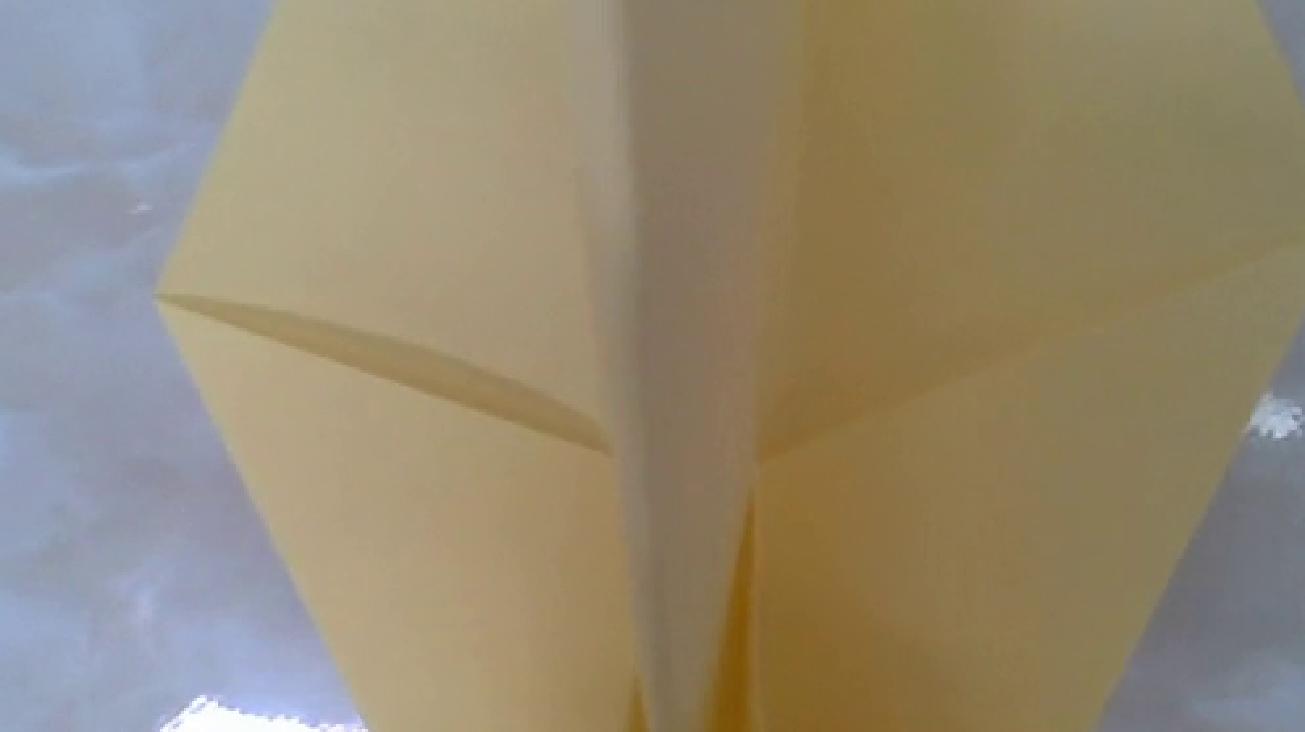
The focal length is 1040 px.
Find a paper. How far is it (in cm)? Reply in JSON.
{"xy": [794, 203], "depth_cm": 11.0}
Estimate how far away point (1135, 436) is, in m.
0.11
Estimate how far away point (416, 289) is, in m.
0.11
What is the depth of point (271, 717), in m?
0.12
